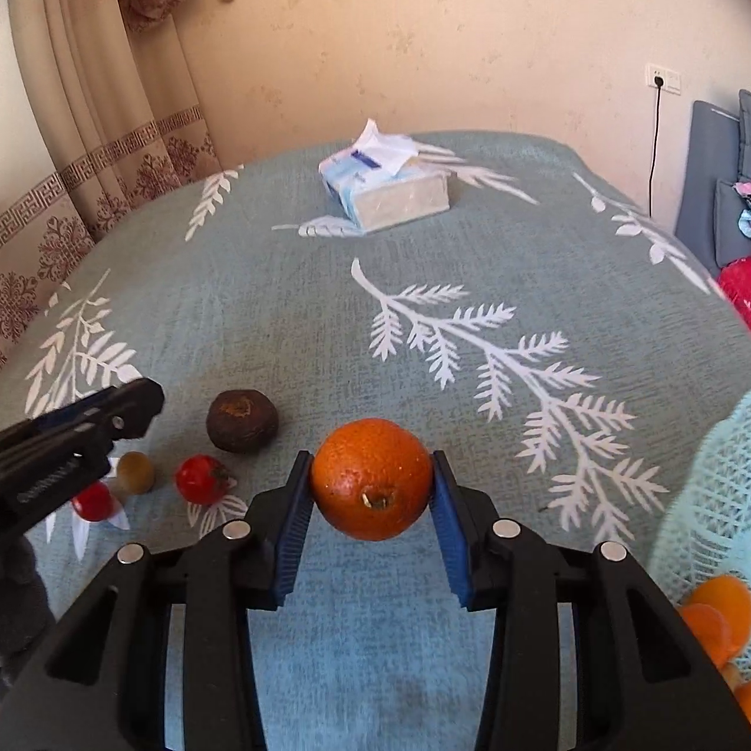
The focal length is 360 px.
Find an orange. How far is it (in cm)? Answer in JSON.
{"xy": [370, 475], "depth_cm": 10.1}
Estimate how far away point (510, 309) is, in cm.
22.6
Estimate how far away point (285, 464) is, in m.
0.183
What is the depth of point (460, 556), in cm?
7.5
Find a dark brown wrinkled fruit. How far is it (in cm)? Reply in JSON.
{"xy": [242, 422], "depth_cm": 18.2}
